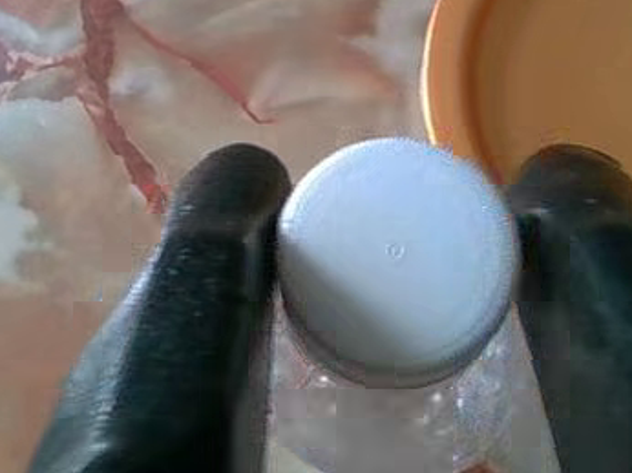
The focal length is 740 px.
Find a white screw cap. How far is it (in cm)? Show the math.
Position in the image: (399, 241)
Edges: (398, 139), (398, 386)
Span in pixels = 386 - 139 = 247 px
Real span ≈ 2.9 cm
Depth = focal length · real span / span in pixels = 740 · 2.9 / 247 = 8.7 cm
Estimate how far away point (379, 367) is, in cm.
8.3
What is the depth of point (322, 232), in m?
0.086
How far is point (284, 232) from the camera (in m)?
0.087
